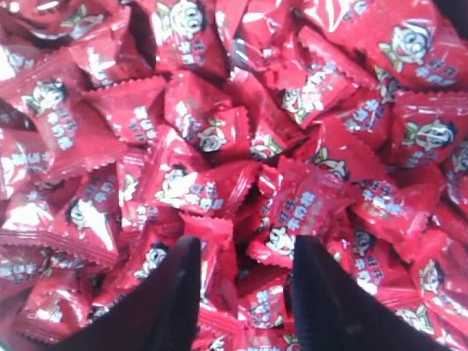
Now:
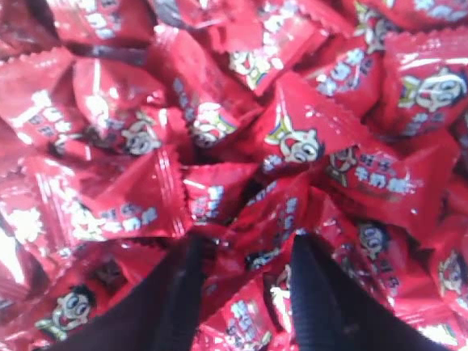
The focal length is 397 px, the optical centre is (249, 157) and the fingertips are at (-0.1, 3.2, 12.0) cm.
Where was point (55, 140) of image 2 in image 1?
[144, 144]
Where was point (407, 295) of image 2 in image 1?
[388, 284]
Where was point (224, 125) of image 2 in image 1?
[274, 147]
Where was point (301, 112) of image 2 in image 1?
[336, 147]
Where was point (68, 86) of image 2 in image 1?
[160, 104]
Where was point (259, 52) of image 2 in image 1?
[305, 97]
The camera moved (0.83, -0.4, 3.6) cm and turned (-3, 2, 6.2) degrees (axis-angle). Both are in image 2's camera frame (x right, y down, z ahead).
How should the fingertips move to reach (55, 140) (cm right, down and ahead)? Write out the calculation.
Match in image 1: (144, 144)
Lens distortion: small
Without the rotation = (144, 144) rotated by (3, -2, -6.2) degrees = (127, 135)
Shift in x = 127 − 55 = 72 px
Pixels from centre = 127 − 249 = -122 px
Depth = (focal length × move right − pixels from centre × move ahead) ÷ shift = (397 × 0.83 − (-122) × 3.6) ÷ 72 = (329.51 − (-439.2)) ÷ 72 = 768.71 ÷ 72 = 10.7 cm
Right of the camera = (x − centre x) × depth ÷ focal length = (55 − 249) × 10.7 ÷ 397 = -5.2 cm
Down from the camera = (y − centre y) × depth ÷ focal length = (140 − 157) × 10.7 ÷ 397 = -0.5 cm
Offset = (right, down, depth) − fingertips = (-5.2, -0.5, 10.7) − (-0.1, 3.2, 12.0) = (-5.1, -3.7, -1.3) cm
Between the fingers? no
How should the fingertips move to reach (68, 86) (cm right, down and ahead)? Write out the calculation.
Match in image 1: (160, 104)
Lens distortion: small
Without the rotation = (160, 104) rotated by (3, -2, -6.2) degrees = (138, 93)
Shift in x = 138 − 68 = 70 px
Pixels from centre = 138 − 249 = -111 px
Depth = (focal length × move right − pixels from centre × move ahead) ÷ shift = (397 × 0.83 − (-111) × 3.6) ÷ 70 = (329.51 − (-399.6)) ÷ 70 = 729.11 ÷ 70 = 10.4 cm
Right of the camera = (x − centre x) × depth ÷ focal length = (68 − 249) × 10.4 ÷ 397 = -4.7 cm
Down from the camera = (y − centre y) × depth ÷ focal length = (86 − 157) × 10.4 ÷ 397 = -1.9 cm
Offset = (right, down, depth) − fingertips = (-4.7, -1.9, 10.4) − (-0.1, 3.2, 12.0) = (-4.6, -5.1, -1.6) cm
Between the fingers? no
